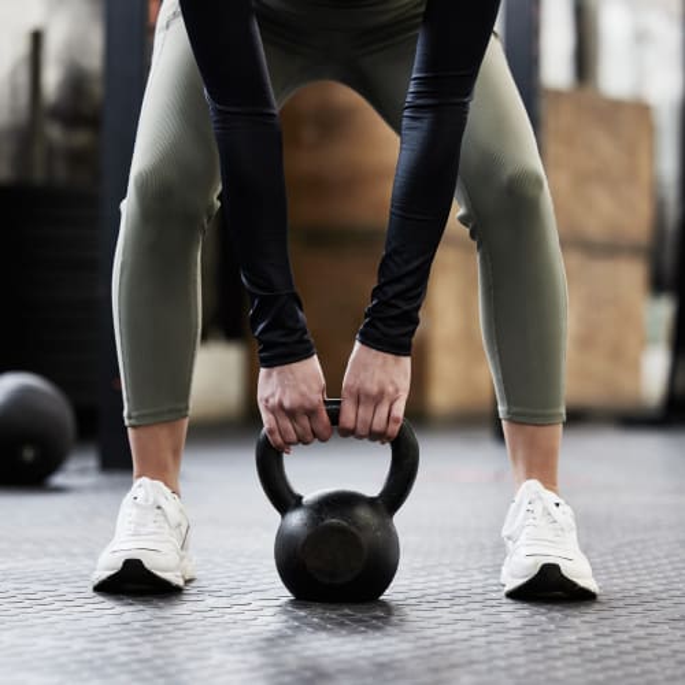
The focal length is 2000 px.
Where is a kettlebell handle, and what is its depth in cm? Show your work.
Position in the image: (388, 491)
Opposite edges: (258, 473), (418, 465)
Span in pixels = sqrt((418 - 258)**2 + (473 - 465)**2) = 160 px
Physical span ~ 18.7 cm
Distance = focal length * physical span / span in pixels = 2000 * 18.7 / 160 = 233.8 cm
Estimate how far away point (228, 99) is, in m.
2.226
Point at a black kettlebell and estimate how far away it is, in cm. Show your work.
Position in the image: (339, 526)
Opposite edges: (310, 600), (404, 421)
Span in pixels = sqrt((404 - 310)**2 + (600 - 421)**2) = 202 px
Physical span ~ 23.4 cm
Distance = focal length * physical span / span in pixels = 2000 * 23.4 / 202 = 231.7 cm
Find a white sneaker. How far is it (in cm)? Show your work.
Position in the image: (544, 548)
Opposite edges: (524, 484), (558, 596)
Span in pixels = sqrt((558 - 524)**2 + (596 - 484)**2) = 117 px
Physical span ~ 13.9 cm
Distance = focal length * physical span / span in pixels = 2000 * 13.9 / 117 = 237.6 cm
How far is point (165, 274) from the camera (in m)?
2.449
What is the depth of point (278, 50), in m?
2.457
